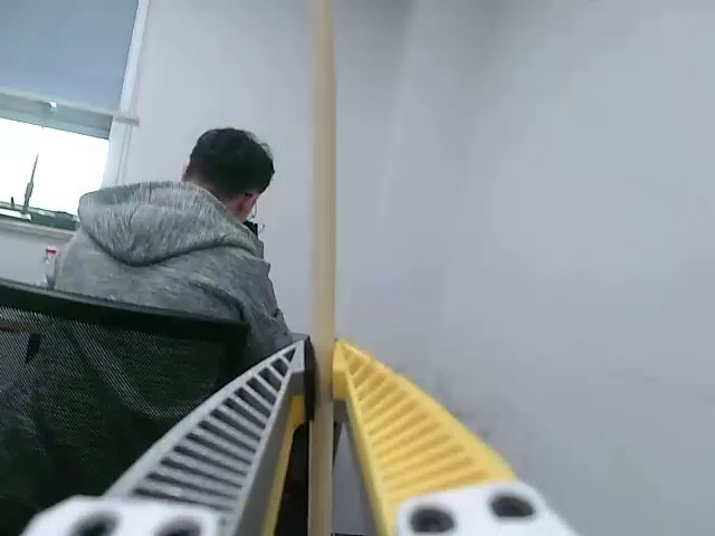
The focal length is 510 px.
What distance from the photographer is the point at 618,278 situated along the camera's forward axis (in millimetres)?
1011

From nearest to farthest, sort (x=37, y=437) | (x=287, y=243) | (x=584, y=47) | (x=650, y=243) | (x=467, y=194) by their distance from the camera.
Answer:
(x=37, y=437)
(x=650, y=243)
(x=584, y=47)
(x=467, y=194)
(x=287, y=243)

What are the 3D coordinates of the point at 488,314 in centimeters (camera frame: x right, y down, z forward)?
(38.6, 14.1, 136.6)

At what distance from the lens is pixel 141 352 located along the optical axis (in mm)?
716

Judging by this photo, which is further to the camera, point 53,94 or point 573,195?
point 53,94

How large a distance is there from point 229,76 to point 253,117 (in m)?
0.24

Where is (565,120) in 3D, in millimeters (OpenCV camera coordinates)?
(534, -344, 1236)

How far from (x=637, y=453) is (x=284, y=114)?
1.96m

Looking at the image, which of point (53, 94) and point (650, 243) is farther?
point (53, 94)

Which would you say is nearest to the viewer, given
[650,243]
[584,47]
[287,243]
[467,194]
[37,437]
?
[37,437]

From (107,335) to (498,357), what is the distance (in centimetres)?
94.2

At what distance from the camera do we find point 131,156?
2362 millimetres

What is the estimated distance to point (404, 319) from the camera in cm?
171.3

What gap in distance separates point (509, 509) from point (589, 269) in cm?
111.9

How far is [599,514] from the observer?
3.100 feet

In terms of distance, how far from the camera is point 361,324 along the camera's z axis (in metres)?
1.87

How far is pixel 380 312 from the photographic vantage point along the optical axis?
5.925 feet

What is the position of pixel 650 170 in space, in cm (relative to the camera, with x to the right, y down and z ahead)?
(59.6, -17.9, 99.5)

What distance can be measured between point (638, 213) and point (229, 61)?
2.00 m

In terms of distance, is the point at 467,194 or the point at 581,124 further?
the point at 467,194

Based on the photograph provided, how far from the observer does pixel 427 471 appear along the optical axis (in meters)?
0.09

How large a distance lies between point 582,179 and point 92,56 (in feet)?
7.66

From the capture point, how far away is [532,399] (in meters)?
1.16
